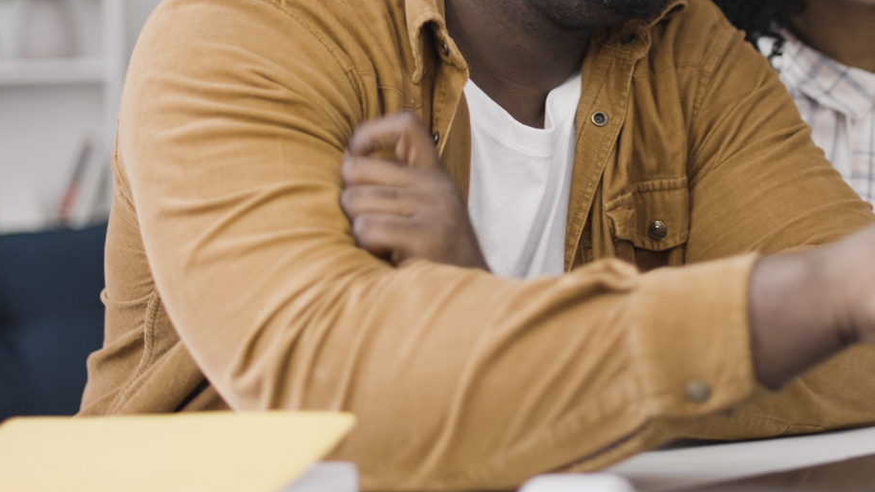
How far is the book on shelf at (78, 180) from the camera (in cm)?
386.9
